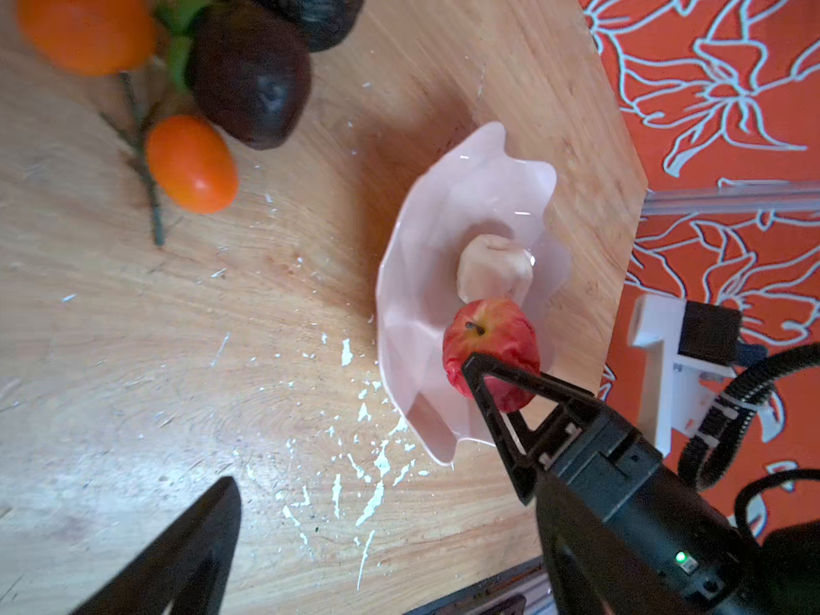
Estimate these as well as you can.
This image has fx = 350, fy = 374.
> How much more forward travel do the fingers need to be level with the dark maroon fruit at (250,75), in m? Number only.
0.114
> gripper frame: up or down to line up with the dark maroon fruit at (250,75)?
up
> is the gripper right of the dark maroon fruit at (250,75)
Yes.
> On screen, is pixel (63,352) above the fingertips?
Yes.
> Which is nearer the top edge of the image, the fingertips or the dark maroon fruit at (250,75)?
The dark maroon fruit at (250,75).
